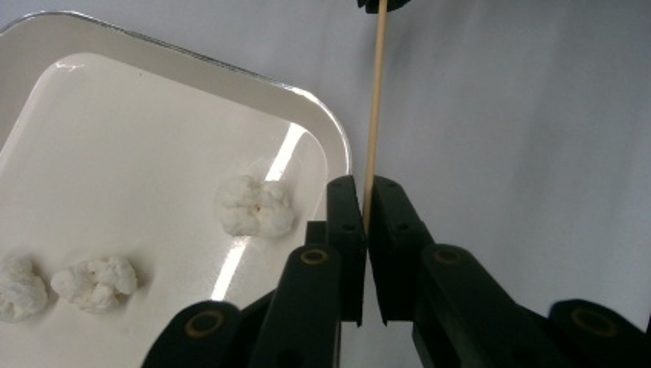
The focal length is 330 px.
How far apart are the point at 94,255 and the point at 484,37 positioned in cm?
18.7

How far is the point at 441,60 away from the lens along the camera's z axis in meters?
0.14

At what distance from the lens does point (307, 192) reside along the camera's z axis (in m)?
0.14

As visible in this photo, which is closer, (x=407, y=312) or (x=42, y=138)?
(x=407, y=312)

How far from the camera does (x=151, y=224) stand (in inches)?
5.30

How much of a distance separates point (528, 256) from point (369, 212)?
8.1 centimetres

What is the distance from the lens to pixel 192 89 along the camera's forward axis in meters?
0.14

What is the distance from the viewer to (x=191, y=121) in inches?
5.50

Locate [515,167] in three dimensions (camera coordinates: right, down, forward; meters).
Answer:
(0.078, -0.007, 0.136)

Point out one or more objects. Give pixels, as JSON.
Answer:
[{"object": "thin wooden skewer", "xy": [375, 98]}]

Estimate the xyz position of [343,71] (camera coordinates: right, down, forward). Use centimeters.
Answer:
(0.7, -4.9, 14.4)

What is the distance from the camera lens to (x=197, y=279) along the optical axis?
0.13m

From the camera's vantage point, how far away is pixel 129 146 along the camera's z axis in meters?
0.14

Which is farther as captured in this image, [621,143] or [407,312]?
[621,143]

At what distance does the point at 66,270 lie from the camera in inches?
4.79

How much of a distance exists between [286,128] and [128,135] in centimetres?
6.7

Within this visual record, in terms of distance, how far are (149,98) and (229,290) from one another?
87 millimetres
